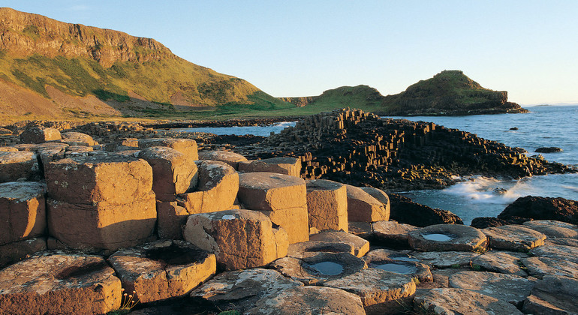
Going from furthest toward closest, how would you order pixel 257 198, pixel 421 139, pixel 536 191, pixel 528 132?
pixel 528 132
pixel 421 139
pixel 536 191
pixel 257 198

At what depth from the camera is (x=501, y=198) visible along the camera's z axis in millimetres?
17797

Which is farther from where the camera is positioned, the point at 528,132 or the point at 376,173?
the point at 528,132

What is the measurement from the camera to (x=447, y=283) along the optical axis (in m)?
5.57

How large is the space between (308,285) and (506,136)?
178 ft

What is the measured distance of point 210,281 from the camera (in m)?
4.98

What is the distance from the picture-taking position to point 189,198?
5.95 m

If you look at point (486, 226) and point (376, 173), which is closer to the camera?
point (486, 226)

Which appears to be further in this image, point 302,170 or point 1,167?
point 302,170

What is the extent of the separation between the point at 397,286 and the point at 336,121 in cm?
2471

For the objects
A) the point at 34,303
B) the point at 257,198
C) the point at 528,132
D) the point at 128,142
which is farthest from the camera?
the point at 528,132

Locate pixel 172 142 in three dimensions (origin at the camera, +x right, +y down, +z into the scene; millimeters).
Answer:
(-2512, -331, 7902)

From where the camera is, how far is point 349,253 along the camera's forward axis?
6.09 metres

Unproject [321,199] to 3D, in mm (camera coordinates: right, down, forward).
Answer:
(688, 893, 7734)

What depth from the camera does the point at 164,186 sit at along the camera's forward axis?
19.5 feet

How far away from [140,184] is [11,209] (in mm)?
1673

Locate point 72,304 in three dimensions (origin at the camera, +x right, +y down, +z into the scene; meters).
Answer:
(-2.46, 1.68, 4.18)

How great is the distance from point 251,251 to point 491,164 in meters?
23.6

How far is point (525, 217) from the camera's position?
11.3m

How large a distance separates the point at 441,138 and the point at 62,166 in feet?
92.1

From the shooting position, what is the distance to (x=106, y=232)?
528 centimetres

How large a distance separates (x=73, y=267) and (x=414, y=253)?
586cm

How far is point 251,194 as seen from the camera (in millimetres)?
6723
